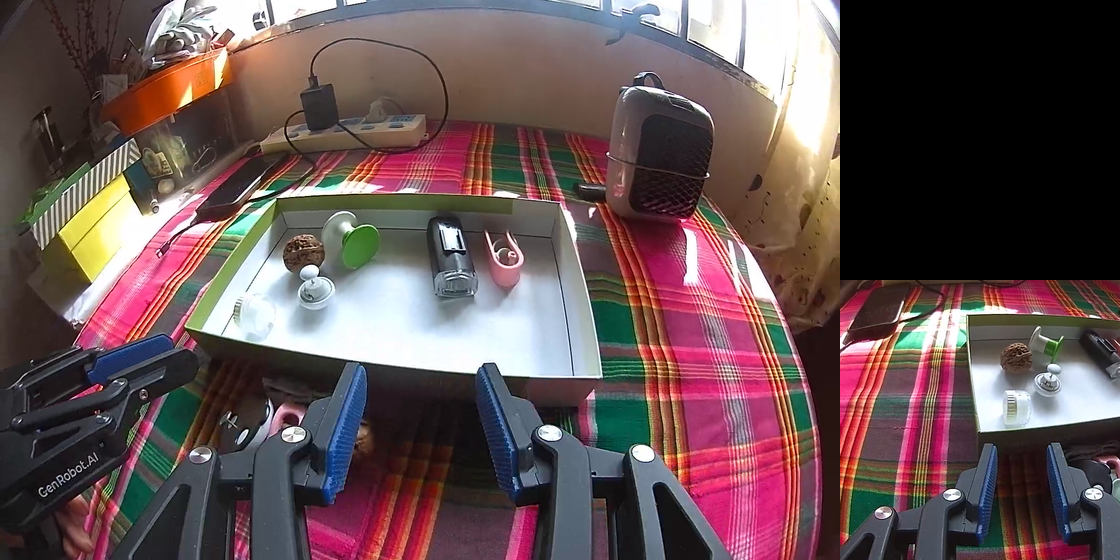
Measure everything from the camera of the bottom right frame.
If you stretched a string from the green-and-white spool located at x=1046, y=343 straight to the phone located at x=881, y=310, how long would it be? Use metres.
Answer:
0.235 metres
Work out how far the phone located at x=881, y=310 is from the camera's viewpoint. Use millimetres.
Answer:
281 millimetres
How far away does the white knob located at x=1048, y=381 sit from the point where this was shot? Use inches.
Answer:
7.5 inches
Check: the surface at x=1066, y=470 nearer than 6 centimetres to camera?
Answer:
nope
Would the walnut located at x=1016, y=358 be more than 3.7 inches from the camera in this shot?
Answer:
yep
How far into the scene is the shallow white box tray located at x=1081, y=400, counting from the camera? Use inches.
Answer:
8.1 inches
